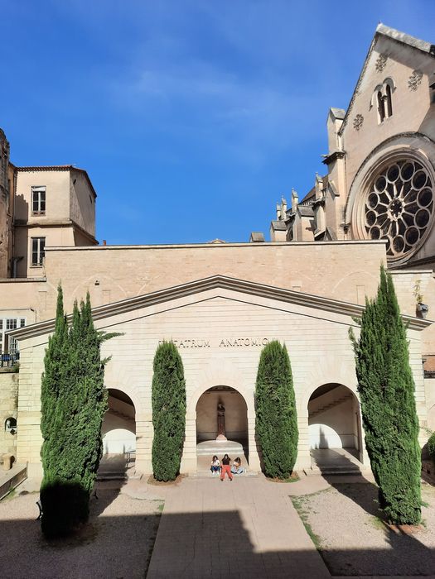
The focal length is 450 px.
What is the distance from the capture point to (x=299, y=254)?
25.4m

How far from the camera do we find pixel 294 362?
18312mm

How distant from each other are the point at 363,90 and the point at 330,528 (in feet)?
90.8

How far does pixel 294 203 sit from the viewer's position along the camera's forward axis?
163 ft

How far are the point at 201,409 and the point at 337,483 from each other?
7.50 meters

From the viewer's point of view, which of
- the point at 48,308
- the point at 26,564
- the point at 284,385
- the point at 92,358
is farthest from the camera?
the point at 48,308

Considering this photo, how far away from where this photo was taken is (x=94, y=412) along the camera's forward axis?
510 inches

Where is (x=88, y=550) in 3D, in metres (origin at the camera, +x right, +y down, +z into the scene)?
(-3.34, 6.76, 11.65)

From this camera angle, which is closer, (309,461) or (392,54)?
(309,461)

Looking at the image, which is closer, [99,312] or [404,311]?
[99,312]

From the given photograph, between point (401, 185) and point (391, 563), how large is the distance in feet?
75.0

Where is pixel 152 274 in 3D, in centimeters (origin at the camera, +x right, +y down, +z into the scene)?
(-362, -86, 2520)

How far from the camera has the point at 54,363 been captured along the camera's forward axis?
12.4 meters

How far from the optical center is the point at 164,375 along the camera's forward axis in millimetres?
17250

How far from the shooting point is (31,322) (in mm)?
24062

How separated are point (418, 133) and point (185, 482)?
22.5m

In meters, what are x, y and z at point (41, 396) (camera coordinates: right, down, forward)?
(-4.83, 2.95, 12.38)

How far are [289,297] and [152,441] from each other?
7968mm

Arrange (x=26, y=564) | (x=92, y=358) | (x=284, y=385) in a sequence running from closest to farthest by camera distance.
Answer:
(x=26, y=564)
(x=92, y=358)
(x=284, y=385)

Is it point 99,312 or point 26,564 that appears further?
point 99,312

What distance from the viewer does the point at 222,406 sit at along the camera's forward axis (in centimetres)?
2166

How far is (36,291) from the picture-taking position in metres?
24.5

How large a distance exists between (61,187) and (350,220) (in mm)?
19740
